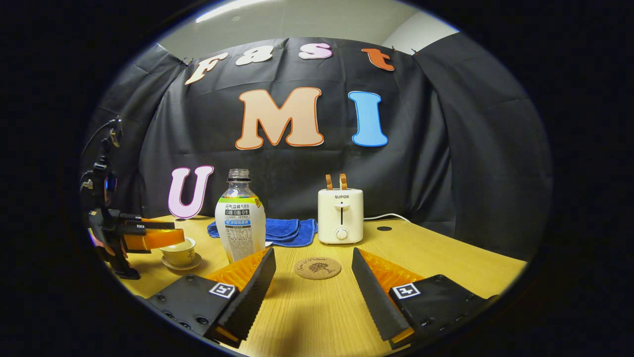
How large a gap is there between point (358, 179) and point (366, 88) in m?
0.503

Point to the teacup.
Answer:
[180, 254]

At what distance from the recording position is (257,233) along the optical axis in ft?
0.554

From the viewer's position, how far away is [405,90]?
609mm

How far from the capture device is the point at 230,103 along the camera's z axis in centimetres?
59.0

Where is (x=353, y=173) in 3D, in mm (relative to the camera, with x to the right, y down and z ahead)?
(151, -45, 655)

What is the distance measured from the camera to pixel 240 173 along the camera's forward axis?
177 millimetres

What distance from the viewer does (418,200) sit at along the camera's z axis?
626 millimetres

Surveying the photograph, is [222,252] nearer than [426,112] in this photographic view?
Yes

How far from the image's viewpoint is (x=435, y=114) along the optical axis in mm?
595

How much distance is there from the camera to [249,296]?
0.217ft

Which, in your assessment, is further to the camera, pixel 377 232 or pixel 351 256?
pixel 377 232

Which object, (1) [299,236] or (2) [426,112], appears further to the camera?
(2) [426,112]

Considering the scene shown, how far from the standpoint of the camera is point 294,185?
25.84 inches

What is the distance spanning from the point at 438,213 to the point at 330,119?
2.308 ft

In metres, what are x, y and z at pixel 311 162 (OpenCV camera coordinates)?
(-0.023, -0.092, 0.641)

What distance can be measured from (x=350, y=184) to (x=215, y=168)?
633 mm

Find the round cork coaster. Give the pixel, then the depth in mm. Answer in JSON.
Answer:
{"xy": [317, 267], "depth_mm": 282}

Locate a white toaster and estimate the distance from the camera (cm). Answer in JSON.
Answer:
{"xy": [341, 215], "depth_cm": 40.6}

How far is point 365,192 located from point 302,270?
1.531 ft
